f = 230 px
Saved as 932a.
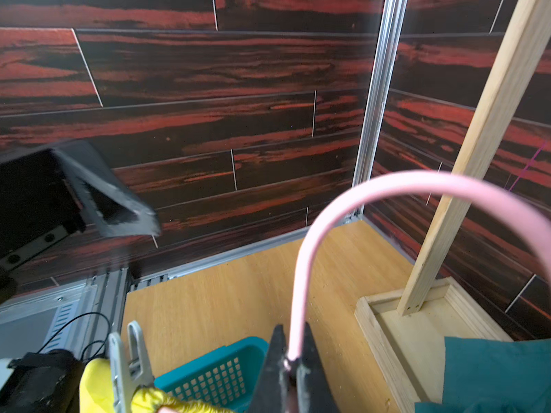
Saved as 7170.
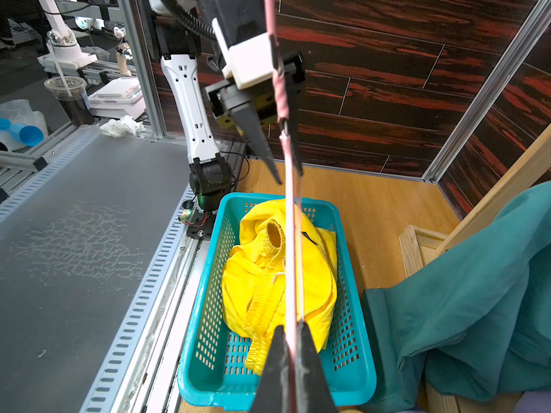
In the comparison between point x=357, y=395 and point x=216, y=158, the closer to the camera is point x=357, y=395.
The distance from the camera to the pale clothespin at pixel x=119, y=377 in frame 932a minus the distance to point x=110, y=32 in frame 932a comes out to -19 centimetres.
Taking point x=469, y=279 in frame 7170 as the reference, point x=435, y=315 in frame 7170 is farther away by 4 centimetres.
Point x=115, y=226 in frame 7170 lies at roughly 56 centimetres from the camera.
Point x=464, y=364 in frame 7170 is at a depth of 31 centimetres.
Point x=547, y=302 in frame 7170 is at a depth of 22 centimetres.
